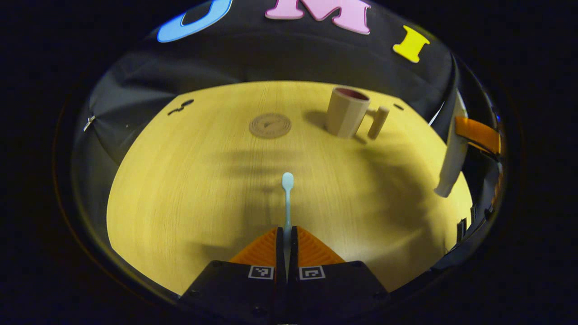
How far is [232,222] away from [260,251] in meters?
0.108

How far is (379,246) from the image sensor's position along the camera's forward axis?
0.155 m

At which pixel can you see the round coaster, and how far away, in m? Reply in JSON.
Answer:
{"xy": [270, 125], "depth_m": 0.311}

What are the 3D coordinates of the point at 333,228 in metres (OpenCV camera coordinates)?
(0.063, 0.102, 0.178)

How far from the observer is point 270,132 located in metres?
0.296

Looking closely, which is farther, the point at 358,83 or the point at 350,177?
the point at 358,83

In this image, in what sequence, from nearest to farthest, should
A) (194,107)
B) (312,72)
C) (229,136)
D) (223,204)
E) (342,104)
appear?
1. (223,204)
2. (342,104)
3. (229,136)
4. (194,107)
5. (312,72)

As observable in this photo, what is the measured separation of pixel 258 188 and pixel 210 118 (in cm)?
27.6

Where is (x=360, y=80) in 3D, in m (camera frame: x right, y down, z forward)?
(0.322, -0.430, 0.483)

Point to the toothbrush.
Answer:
(287, 198)

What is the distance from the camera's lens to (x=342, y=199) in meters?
0.207

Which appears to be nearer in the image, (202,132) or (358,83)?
(202,132)

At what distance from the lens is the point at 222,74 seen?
438 millimetres

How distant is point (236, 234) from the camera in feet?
0.543

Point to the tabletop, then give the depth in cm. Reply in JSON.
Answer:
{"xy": [180, 180], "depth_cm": 20.8}

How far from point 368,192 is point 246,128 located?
0.289 metres

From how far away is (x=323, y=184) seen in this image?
0.736 ft

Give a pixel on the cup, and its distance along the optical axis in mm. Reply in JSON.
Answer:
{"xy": [345, 112], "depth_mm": 243}

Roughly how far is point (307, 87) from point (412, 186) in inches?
19.86

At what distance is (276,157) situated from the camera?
25.6cm

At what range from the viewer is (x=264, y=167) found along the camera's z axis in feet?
0.788
